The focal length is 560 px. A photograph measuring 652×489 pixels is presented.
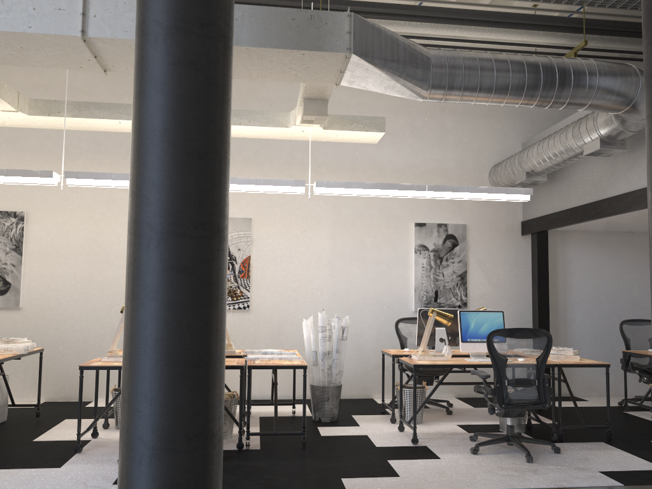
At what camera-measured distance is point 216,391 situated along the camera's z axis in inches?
114

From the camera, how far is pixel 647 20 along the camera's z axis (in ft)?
11.7

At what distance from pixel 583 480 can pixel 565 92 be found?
289cm

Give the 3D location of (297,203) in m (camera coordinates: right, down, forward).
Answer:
(-0.38, -0.66, 7.46)

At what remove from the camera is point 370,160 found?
25.0ft

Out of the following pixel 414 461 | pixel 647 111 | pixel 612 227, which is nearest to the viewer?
pixel 647 111

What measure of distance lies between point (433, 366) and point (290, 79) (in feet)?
9.19

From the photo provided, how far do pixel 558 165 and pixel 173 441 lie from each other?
5232mm

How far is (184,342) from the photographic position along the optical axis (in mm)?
2776

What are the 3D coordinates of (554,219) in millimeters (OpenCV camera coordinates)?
(2812, -408, 6936)

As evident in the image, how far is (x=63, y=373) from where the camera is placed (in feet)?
22.8

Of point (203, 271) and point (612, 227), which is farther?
point (612, 227)

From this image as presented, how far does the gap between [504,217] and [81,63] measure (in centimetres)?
569

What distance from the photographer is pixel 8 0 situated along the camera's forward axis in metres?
3.64

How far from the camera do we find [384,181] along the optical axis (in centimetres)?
763

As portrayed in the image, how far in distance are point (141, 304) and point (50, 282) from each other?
491 cm

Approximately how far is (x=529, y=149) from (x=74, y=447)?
224 inches

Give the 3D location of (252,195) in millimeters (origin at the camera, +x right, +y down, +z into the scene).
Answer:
(-963, -761, 7395)

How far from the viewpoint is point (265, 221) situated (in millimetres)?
7391

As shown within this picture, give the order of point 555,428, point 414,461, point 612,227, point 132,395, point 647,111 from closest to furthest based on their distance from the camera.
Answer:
point 132,395
point 647,111
point 414,461
point 555,428
point 612,227

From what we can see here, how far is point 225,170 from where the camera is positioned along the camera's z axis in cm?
301

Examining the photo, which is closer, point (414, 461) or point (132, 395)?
point (132, 395)

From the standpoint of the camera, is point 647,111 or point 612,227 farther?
point 612,227
